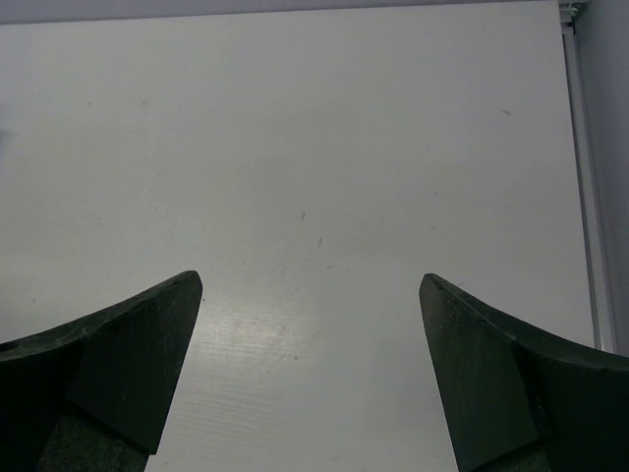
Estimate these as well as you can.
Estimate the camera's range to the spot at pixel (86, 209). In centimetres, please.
47.5
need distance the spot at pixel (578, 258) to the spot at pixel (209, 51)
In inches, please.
20.1
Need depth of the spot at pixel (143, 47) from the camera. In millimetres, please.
543
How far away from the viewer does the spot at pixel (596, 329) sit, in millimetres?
359
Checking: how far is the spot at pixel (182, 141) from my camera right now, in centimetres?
48.5
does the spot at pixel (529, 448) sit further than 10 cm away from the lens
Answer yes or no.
no
